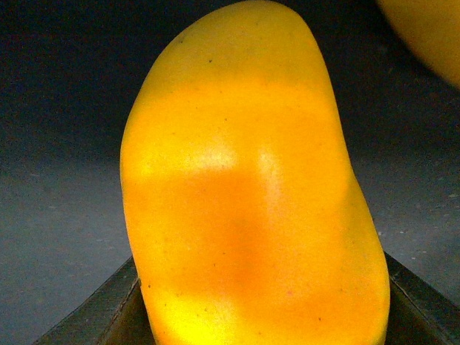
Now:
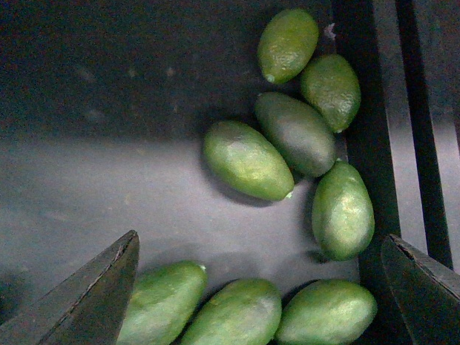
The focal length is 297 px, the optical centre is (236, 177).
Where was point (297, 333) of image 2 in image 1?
out of view
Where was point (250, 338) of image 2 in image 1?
out of view
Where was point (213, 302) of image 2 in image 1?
out of view
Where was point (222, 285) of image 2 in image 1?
out of view
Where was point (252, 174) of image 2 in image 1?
out of view
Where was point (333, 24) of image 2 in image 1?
out of view
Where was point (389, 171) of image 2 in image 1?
out of view
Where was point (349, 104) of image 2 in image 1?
out of view
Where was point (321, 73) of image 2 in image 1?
out of view
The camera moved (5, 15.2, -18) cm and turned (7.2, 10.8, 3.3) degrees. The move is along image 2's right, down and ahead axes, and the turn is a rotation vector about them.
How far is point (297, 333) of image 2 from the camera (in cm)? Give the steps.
In image 1: out of view, so can't triangulate
Estimated depth ≈ 25.0 cm
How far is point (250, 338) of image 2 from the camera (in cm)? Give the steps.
In image 1: out of view, so can't triangulate
Estimated depth ≈ 22.9 cm
